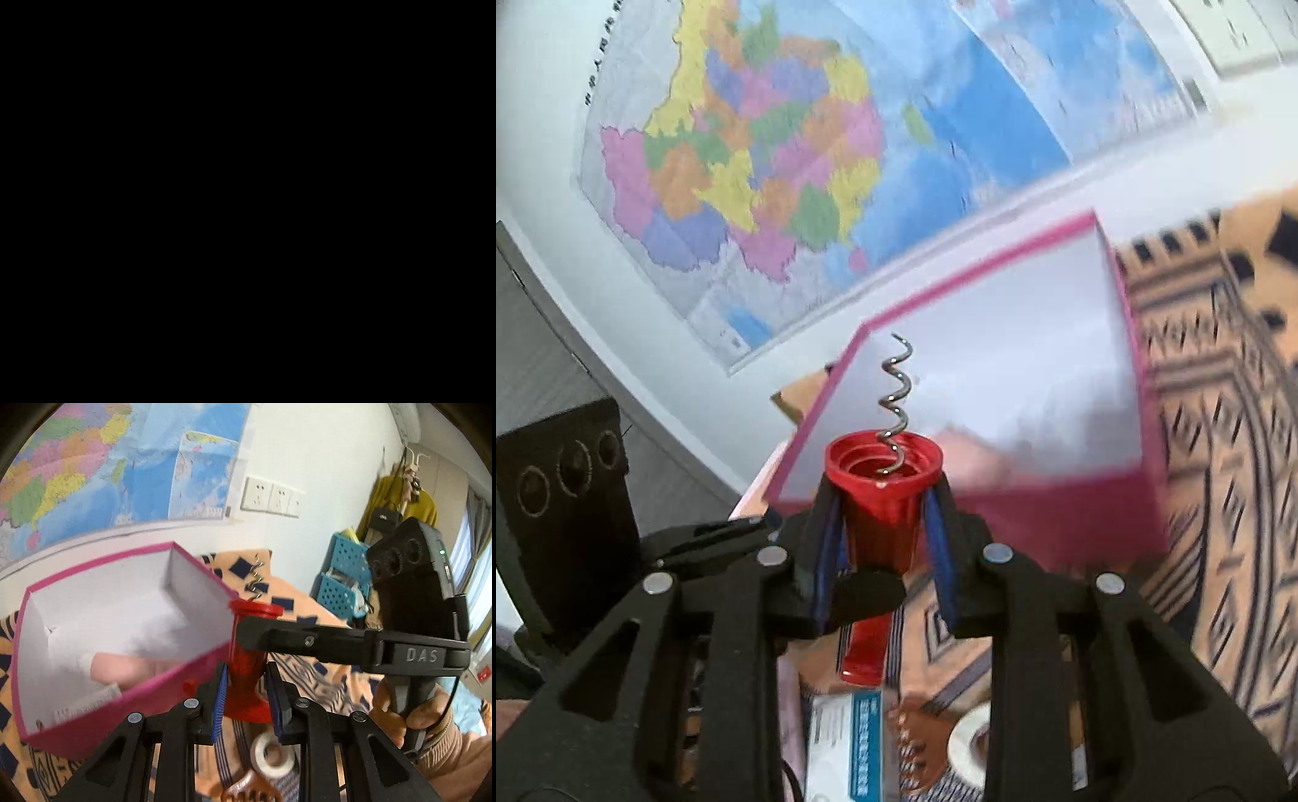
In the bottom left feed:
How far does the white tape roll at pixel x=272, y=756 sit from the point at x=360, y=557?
84.0 cm

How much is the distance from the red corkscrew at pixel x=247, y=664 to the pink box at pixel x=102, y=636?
27.2 cm

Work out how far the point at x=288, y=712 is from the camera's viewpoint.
7.5 cm

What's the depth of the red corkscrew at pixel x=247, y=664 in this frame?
11.6 cm

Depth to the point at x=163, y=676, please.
13.4 cm

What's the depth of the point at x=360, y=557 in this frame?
71.4 cm

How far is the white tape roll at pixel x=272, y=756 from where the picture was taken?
18.6 cm

